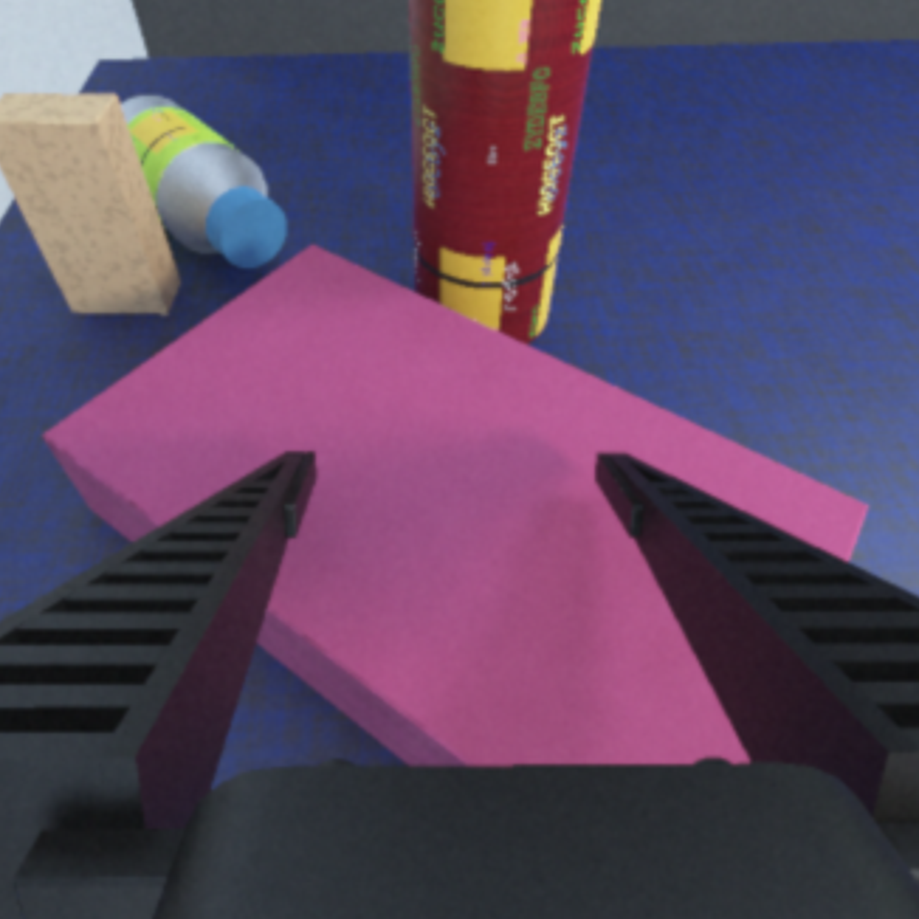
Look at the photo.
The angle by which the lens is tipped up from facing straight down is 37 degrees.
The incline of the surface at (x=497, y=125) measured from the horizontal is 90 degrees.
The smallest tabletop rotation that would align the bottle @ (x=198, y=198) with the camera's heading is 45 degrees.
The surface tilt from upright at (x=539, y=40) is 0 degrees.
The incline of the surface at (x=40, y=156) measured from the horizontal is 90 degrees.
